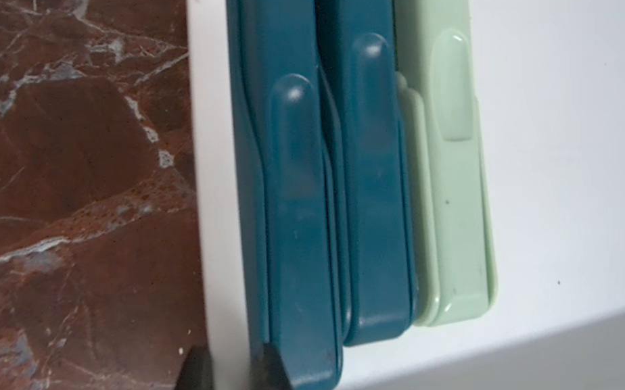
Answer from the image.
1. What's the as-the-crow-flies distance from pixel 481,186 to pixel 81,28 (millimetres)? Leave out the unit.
145
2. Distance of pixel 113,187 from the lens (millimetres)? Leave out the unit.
147
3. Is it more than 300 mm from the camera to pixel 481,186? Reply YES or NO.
NO
